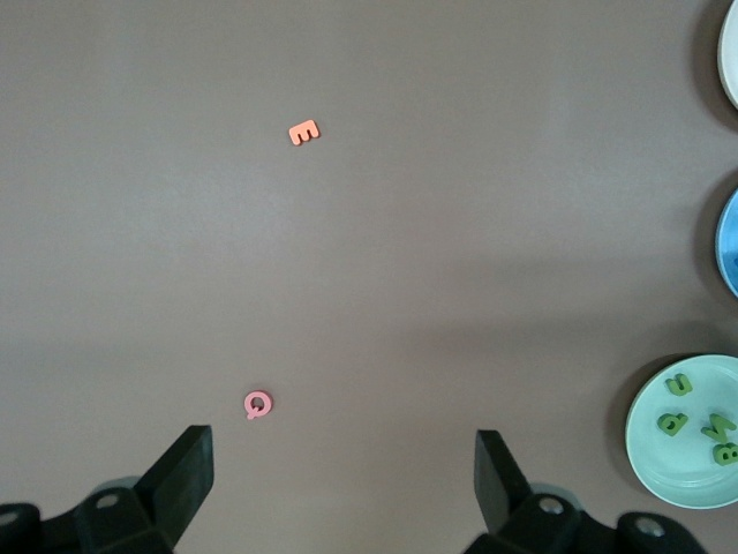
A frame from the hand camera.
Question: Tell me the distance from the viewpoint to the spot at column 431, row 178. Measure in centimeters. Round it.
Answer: 53 centimeters

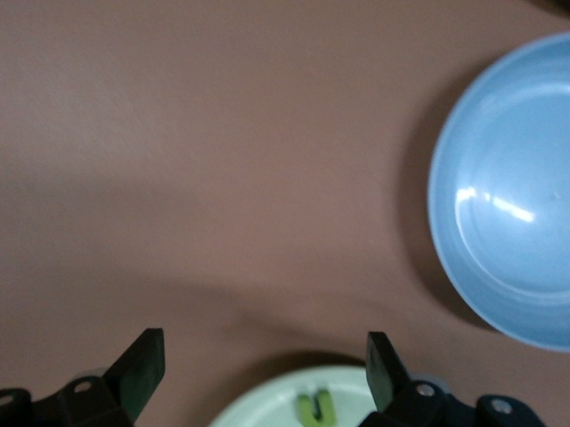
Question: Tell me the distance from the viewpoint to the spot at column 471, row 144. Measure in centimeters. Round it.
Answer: 23 centimeters

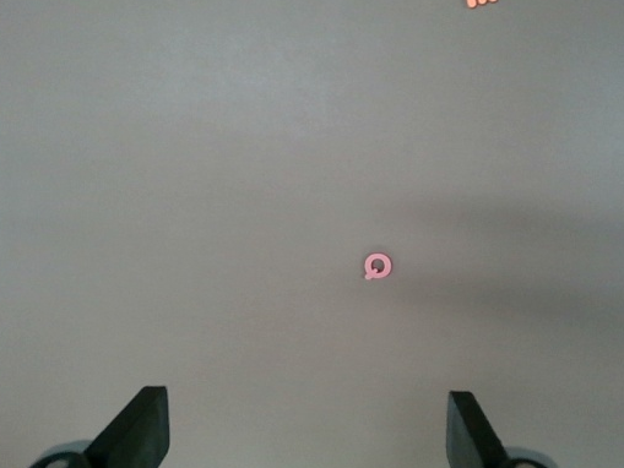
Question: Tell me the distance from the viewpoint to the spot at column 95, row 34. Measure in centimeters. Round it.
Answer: 60 centimeters

